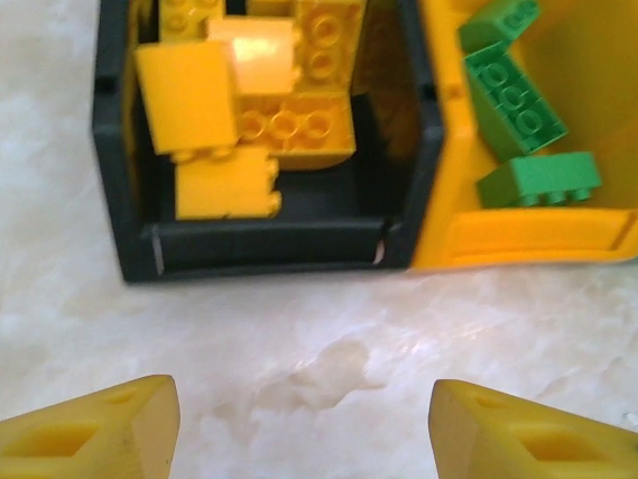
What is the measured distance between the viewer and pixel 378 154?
0.665ft

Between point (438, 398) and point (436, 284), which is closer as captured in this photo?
point (438, 398)

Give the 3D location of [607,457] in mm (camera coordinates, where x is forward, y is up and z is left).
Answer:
(64, -31, -41)

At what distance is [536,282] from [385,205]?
10.8 centimetres

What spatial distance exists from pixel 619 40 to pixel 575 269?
0.387ft

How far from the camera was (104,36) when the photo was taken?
14.3cm

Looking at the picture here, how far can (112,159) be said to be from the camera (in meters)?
0.14

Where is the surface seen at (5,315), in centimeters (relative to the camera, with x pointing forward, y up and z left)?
(18.3, -3.3, 13.5)

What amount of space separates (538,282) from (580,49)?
0.13m

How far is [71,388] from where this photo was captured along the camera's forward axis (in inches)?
7.12

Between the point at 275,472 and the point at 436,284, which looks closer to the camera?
the point at 275,472

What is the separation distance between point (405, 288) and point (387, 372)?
43 millimetres

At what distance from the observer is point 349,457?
0.20 metres

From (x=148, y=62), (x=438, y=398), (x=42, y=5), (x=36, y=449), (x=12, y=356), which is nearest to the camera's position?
(x=36, y=449)

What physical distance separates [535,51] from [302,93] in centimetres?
15.7

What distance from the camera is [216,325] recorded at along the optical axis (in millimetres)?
201

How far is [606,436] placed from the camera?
0.225 feet

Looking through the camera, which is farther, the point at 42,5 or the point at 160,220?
the point at 42,5

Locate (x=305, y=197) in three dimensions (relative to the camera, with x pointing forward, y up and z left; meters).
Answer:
(0.224, 0.021, 0.007)

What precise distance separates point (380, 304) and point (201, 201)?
0.331ft

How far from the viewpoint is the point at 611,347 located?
0.24 m

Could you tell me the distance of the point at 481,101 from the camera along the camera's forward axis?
0.24 metres

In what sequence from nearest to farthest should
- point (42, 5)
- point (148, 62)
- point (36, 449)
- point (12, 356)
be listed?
point (36, 449), point (148, 62), point (12, 356), point (42, 5)
